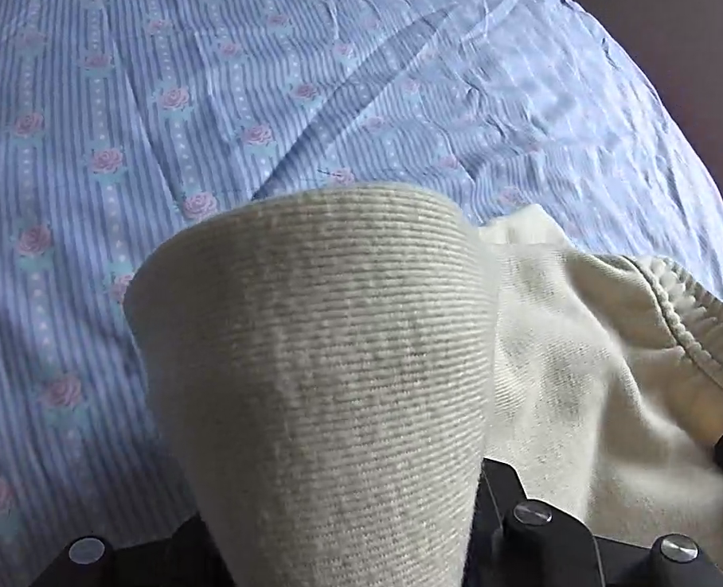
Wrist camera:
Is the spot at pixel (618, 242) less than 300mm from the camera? no
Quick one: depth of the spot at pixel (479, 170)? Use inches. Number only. 16
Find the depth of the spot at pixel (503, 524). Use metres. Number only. 0.08
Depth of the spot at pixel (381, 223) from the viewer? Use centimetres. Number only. 6
